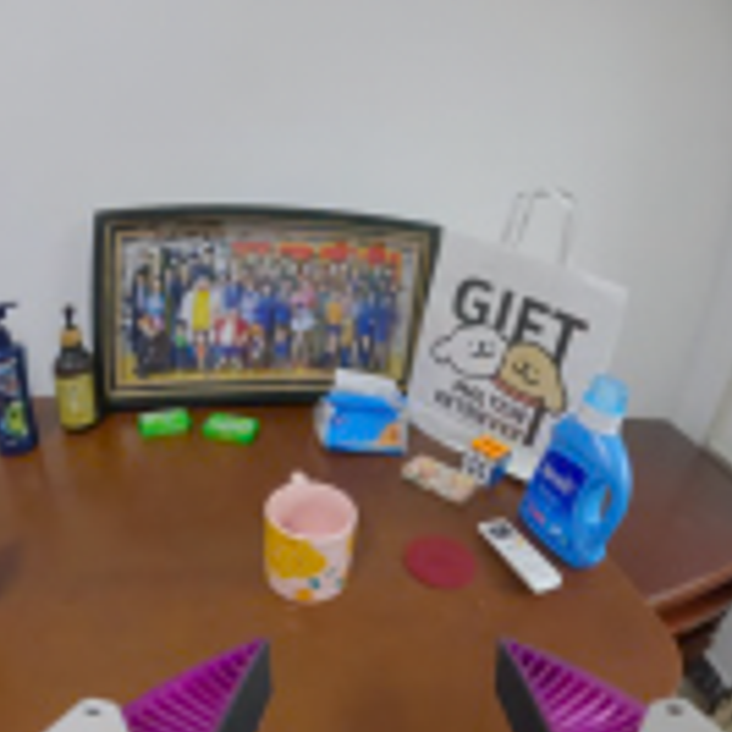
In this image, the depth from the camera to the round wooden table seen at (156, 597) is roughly 17.1 in.
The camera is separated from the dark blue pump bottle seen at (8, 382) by 22.6 in.
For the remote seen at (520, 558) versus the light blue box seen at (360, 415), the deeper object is the light blue box.
